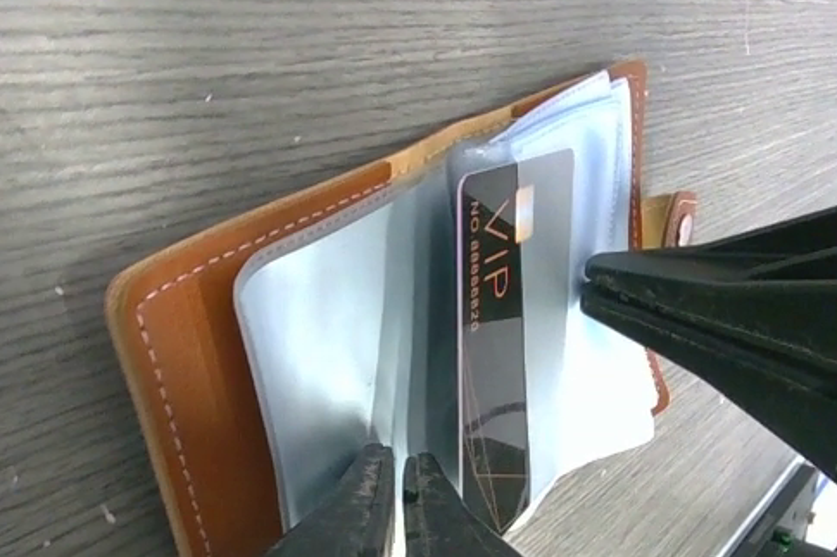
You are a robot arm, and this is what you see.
To be in line with the brown card holder located at 171,297, the fingertips should slide 32 mm left.
